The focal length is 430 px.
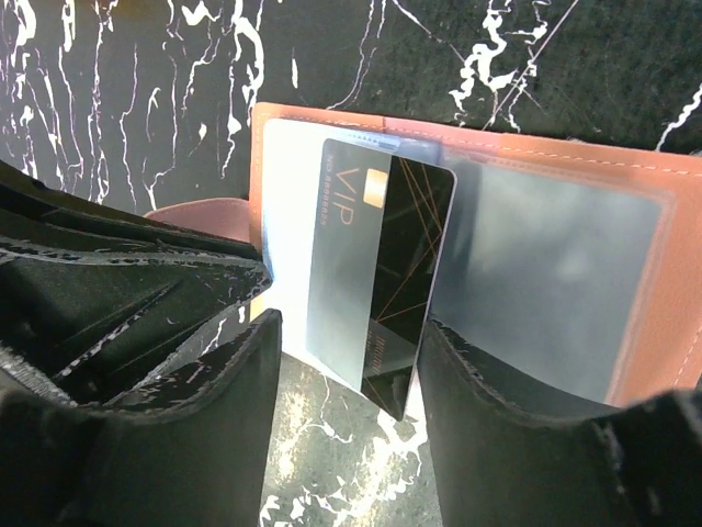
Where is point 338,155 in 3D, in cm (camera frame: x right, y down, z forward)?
(-0.6, -3.7, 14.1)

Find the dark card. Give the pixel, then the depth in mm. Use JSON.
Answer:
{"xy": [378, 253], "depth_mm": 138}

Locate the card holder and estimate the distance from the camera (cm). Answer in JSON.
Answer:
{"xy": [548, 264], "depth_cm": 12.3}

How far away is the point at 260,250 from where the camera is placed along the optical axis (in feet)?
0.601

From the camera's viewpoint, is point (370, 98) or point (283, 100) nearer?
point (370, 98)

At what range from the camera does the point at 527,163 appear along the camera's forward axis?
12.1 centimetres

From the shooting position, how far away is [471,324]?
14.0 centimetres

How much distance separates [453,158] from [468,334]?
5.7 centimetres

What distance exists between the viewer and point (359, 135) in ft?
0.465

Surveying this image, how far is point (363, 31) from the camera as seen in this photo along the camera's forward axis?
14.2 cm

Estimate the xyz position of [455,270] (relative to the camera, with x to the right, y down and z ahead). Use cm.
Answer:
(3.3, 0.1, 14.0)

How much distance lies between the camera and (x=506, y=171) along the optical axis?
12.5 cm

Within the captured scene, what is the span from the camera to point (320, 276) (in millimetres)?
158

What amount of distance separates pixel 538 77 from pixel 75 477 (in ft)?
0.431

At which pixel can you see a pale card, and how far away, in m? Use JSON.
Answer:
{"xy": [287, 209], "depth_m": 0.163}

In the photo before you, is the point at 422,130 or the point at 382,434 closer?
the point at 422,130

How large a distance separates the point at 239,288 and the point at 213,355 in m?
0.066

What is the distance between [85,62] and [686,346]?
299 millimetres

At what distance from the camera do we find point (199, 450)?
7.2cm

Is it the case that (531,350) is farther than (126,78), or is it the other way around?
(126,78)
